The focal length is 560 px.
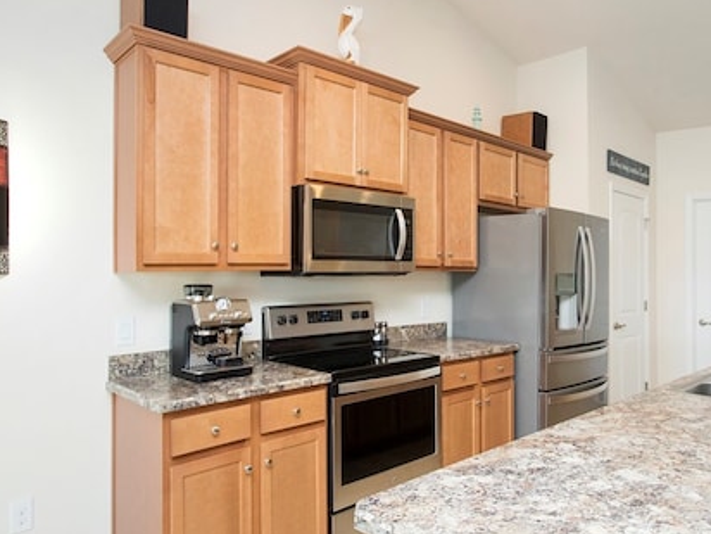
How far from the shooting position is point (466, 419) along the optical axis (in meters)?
3.05

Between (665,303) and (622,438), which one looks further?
(665,303)

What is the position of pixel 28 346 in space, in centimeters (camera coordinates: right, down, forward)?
(-122, 30, 223)

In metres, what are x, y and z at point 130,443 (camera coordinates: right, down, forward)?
(-0.86, 0.68, 2.23)

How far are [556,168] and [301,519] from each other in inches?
124

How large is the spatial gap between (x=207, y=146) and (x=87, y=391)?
3.60ft

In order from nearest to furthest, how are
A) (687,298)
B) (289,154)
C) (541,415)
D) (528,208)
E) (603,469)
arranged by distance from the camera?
(603,469)
(289,154)
(541,415)
(528,208)
(687,298)

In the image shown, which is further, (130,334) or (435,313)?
(435,313)

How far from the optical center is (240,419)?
2.14 meters

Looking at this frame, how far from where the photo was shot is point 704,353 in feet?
15.6

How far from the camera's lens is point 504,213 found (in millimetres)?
4056

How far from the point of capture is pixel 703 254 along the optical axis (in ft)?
15.7

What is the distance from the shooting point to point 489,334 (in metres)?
3.56

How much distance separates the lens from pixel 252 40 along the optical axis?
2888 mm

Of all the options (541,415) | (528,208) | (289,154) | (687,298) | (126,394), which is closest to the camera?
(126,394)

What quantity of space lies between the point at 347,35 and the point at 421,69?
968mm

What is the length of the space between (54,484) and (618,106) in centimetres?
451

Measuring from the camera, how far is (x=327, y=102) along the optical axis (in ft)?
8.82

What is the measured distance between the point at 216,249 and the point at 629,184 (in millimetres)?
3651

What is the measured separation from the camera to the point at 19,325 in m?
2.21

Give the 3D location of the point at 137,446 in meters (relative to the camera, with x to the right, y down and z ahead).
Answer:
(-0.81, 0.67, 2.18)

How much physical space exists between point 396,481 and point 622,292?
278cm
